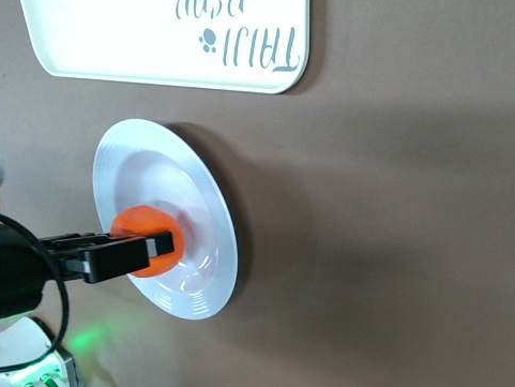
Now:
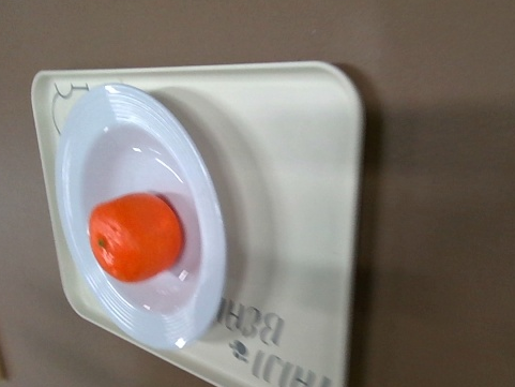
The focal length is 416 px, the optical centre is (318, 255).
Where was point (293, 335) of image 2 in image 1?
out of view
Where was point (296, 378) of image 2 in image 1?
[264, 46]
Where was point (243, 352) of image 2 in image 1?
[212, 40]
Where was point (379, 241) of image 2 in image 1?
out of view
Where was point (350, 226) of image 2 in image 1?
out of view
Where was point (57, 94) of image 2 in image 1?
out of view
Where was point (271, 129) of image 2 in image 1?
out of view
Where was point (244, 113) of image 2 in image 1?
out of view
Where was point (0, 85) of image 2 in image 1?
out of view
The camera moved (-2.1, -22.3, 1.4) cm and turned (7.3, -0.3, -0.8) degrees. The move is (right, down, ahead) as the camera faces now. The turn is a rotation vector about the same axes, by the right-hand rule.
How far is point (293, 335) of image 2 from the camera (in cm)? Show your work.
Match in image 1: out of view, so can't triangulate
Depth ≈ 32.2 cm
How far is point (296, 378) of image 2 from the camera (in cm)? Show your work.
Match in image 1: (264, 46)
Lens distortion: small
Without the rotation = (264, 46) rotated by (-7.3, 0.3, 0.8) degrees = (271, 108)
Disparity in y = 108 − 378 = -270 px
Pixels from centre = 108 − 255 = -147 px
Depth = (focal length × move down − pixels from centre × move ahead) ÷ disparity = (416 × (-22.3) − (-147) × 1.4) ÷ (-270) = (-9276.8 − (-205.8)) ÷ (-270) = -9071 ÷ (-270) = 33.6 cm
